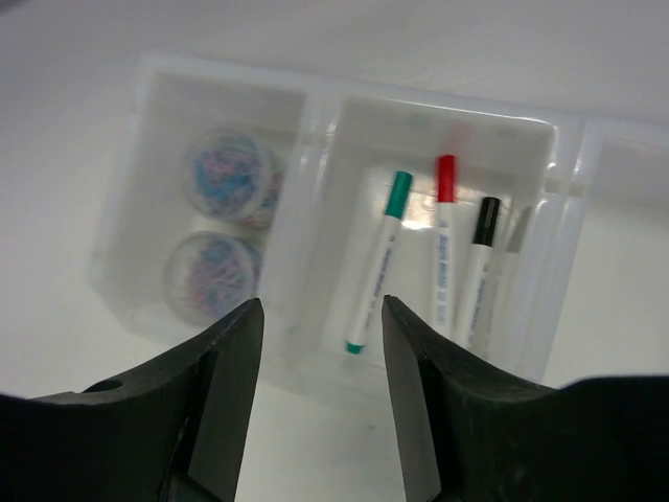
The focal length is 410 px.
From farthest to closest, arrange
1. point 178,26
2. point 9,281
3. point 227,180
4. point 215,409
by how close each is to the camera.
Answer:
point 9,281 > point 178,26 > point 227,180 > point 215,409

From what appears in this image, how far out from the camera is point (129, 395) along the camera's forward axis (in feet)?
0.21

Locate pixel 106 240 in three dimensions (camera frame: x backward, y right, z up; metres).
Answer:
(-0.243, -0.137, 0.008)

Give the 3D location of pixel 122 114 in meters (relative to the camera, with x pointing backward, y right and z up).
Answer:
(-0.339, -0.177, 0.116)

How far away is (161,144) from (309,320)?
14.4 cm

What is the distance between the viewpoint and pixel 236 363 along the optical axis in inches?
4.27

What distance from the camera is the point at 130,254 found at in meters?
0.26

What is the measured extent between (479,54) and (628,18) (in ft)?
0.29

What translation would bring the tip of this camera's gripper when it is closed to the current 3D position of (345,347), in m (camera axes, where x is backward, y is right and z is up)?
(-0.130, 0.011, -0.044)

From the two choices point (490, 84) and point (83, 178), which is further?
point (83, 178)

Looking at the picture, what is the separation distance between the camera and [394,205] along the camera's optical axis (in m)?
0.27

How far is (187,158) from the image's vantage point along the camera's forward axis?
26.3 cm

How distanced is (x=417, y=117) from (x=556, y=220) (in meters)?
0.08

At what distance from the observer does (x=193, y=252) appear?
0.855 feet

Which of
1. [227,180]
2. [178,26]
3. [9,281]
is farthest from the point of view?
[9,281]

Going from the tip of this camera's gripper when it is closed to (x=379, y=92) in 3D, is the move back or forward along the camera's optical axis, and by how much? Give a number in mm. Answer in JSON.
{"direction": "forward", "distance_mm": 57}

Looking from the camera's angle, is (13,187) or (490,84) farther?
(13,187)

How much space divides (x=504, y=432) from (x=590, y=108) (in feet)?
0.89

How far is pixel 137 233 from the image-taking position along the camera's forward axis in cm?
25.9

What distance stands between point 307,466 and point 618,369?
0.671 feet

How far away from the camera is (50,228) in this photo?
350mm

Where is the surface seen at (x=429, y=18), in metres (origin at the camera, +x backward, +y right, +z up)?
(-0.282, 0.064, 0.163)

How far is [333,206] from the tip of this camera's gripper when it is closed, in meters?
0.10

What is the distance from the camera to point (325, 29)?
11.84 inches

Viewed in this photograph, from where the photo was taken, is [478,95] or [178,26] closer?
[478,95]

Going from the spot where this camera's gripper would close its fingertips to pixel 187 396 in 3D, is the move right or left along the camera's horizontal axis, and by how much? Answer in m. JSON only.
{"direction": "left", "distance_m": 0.022}

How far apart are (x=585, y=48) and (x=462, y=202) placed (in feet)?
0.40
